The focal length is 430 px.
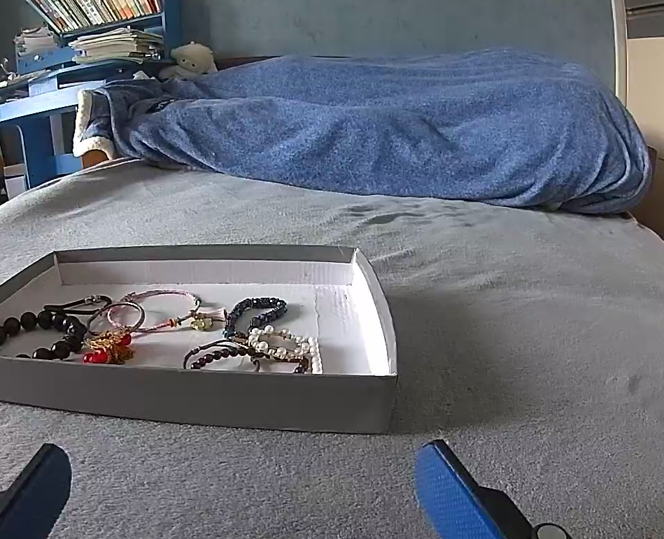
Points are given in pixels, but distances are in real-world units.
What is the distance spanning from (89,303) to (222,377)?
0.205 metres

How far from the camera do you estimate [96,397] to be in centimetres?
19.6

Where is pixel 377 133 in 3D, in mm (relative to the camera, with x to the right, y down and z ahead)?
(107, -294, 901)

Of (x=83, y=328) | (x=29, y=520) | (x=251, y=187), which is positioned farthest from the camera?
(x=251, y=187)

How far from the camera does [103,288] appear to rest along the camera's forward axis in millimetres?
358

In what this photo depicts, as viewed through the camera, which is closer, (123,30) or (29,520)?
(29,520)

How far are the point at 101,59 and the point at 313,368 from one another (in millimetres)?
1289

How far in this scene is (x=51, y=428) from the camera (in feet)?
0.614

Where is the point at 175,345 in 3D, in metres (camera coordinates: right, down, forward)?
(-0.106, 0.051, 0.277)

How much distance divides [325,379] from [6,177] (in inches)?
83.07

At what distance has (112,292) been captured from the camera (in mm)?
353

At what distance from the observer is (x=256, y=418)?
205 millimetres

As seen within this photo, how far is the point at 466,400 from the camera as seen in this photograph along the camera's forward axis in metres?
0.246

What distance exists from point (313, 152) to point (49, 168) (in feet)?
4.831

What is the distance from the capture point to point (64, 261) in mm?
359

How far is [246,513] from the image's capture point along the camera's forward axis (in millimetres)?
158

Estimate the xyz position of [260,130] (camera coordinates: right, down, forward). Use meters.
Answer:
(-0.152, -0.324, 0.953)

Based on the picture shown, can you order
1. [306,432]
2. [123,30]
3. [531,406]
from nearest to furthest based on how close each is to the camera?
[306,432], [531,406], [123,30]

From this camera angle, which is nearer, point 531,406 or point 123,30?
point 531,406

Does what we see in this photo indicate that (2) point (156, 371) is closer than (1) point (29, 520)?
No

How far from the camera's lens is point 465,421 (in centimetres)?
22.8

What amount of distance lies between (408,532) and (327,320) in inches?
7.23

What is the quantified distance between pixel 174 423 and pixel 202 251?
19.3 cm
